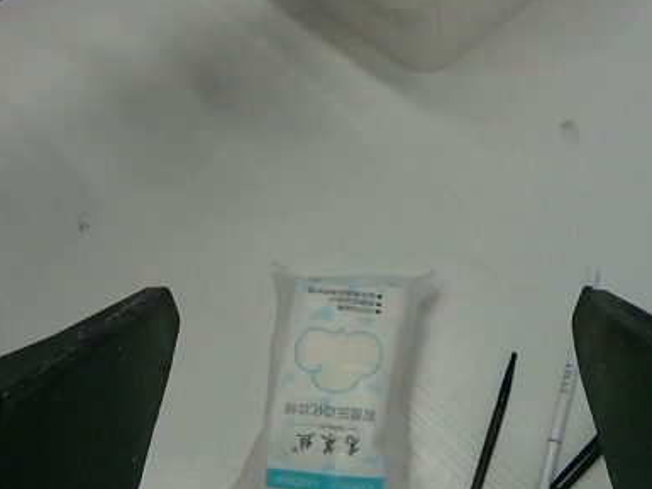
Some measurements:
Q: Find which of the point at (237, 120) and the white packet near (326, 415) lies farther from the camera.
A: The point at (237, 120)
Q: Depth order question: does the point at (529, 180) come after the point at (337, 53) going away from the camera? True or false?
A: False
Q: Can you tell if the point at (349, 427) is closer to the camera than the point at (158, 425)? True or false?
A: True
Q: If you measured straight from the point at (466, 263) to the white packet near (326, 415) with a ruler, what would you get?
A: 139 mm
